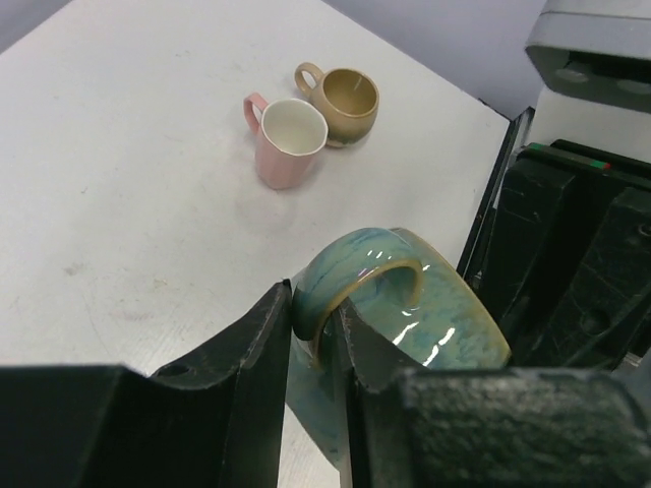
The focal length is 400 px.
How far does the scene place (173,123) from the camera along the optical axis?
1.844ft

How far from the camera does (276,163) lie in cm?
49.4

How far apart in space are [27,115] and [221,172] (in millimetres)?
252

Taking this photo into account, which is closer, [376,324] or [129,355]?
[376,324]

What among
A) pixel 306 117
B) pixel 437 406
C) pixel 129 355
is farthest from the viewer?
pixel 306 117

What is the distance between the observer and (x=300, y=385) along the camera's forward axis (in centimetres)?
14.9

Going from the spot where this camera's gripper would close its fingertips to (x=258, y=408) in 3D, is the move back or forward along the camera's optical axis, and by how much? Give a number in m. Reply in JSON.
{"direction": "back", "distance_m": 0.073}

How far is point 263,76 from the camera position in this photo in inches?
24.87

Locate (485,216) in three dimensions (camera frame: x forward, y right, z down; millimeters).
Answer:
(657, 267, -54)

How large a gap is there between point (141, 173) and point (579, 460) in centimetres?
57.1

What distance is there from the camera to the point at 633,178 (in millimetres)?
132

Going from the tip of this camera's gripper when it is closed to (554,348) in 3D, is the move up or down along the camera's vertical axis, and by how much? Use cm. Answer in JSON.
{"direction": "down", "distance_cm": 2.0}

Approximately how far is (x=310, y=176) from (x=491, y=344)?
0.47m

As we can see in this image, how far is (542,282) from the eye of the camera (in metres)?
0.15

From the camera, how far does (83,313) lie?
45.1 centimetres

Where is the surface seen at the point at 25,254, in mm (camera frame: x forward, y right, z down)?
(455, -342, 7)

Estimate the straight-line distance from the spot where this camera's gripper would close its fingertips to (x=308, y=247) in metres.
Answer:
0.41

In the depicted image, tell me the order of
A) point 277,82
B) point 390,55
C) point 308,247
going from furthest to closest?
point 390,55 → point 277,82 → point 308,247

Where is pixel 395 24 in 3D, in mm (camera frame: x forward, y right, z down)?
(754, 136, -425)

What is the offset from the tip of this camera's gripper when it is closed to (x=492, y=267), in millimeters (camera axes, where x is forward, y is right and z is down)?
(13, 74, -9)

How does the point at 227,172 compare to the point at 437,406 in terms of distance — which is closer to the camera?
the point at 437,406

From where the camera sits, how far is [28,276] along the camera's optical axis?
0.45 meters

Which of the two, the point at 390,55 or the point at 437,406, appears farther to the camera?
the point at 390,55

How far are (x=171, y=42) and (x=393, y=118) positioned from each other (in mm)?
371

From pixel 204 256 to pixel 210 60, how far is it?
32.0 centimetres

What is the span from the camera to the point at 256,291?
0.52 meters

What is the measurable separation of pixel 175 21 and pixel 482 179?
564 mm
